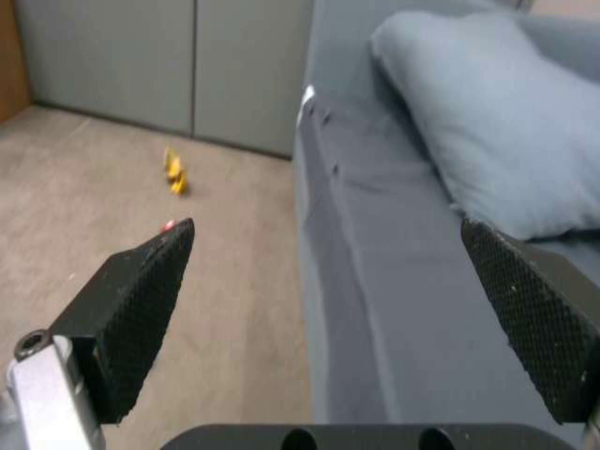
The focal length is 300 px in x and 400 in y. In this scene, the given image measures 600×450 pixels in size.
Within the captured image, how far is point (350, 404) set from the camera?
0.307 m

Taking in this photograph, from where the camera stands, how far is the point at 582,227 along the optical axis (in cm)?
39.9

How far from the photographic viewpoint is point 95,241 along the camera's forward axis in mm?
729

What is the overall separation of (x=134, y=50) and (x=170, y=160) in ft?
1.191

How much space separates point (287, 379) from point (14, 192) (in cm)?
79.9

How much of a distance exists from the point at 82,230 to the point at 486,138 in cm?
88.1

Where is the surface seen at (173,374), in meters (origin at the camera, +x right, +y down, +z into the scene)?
(-0.229, 0.202, 0.545)

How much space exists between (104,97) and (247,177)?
622 mm

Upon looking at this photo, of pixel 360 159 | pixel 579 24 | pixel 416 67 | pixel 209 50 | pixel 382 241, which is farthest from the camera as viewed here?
pixel 209 50

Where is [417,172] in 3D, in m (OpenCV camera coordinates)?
(0.209, -0.069, 0.543)

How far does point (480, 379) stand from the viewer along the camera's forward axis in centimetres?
24.1

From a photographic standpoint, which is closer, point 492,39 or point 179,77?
point 492,39

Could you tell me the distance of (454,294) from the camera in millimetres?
310

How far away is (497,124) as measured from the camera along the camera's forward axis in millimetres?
467

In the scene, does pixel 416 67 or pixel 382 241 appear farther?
pixel 416 67

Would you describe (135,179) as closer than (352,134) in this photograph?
No

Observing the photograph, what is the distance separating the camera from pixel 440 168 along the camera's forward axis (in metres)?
0.564

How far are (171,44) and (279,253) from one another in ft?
2.437

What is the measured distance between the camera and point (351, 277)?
1.180 feet

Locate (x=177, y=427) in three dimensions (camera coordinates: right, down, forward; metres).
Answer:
(-0.199, 0.248, 0.490)

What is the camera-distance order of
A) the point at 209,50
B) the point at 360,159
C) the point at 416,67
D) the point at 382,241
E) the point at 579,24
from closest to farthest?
the point at 382,241 < the point at 360,159 < the point at 416,67 < the point at 579,24 < the point at 209,50

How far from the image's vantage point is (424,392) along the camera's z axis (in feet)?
0.758

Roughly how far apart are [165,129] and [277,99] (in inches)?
18.66
